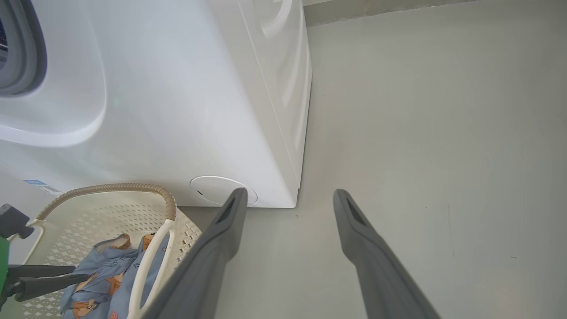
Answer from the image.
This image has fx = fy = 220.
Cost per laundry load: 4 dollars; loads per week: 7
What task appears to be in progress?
It appears that laundry is being handled with grippers beside a washing machine or dryer.

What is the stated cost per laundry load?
4 dollars

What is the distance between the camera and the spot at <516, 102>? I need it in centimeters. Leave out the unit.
39.5

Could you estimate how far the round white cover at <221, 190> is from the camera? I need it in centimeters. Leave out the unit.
33.7

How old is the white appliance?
The age of the appliance cannot be determined from the photo.

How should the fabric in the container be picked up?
Pinch a loose fold and lift gently.

